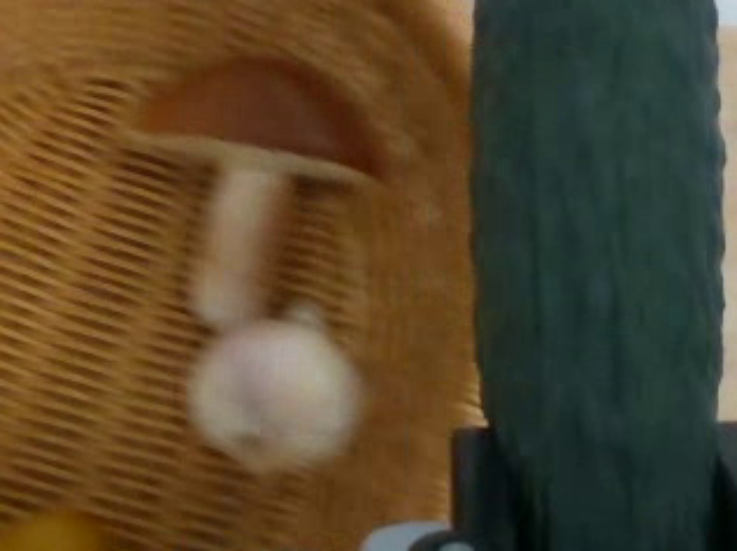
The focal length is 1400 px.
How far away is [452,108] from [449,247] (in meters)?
0.043

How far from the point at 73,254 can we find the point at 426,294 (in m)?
0.118

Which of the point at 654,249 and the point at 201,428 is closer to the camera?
the point at 654,249

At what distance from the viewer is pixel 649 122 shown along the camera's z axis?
174 mm

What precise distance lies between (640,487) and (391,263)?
0.947 feet

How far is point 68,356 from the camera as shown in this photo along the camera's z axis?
0.446m

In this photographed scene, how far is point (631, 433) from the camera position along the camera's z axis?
0.546ft

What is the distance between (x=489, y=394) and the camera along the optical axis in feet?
0.587

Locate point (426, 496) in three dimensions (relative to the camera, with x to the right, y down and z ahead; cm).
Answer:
(1.6, 6.0, 37.7)

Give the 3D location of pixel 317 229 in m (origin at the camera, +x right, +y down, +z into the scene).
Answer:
(-0.017, -0.015, 0.466)

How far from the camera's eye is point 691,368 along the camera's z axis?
17.1 cm

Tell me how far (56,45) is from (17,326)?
9.9 centimetres

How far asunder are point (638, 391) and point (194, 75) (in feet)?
0.906

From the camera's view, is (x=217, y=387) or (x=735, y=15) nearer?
(x=217, y=387)

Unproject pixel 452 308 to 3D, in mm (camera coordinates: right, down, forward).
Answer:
(25, 10, 412)

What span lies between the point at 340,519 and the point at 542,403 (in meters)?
0.256

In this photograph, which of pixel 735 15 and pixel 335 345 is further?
pixel 735 15

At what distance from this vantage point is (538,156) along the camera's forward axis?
176 mm

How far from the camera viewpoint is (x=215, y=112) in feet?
1.334

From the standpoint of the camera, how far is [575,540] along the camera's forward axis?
16.4 centimetres

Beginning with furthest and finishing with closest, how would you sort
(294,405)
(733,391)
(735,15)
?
(735,15)
(733,391)
(294,405)

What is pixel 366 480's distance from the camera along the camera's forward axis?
0.415 metres

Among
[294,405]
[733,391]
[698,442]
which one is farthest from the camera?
[733,391]
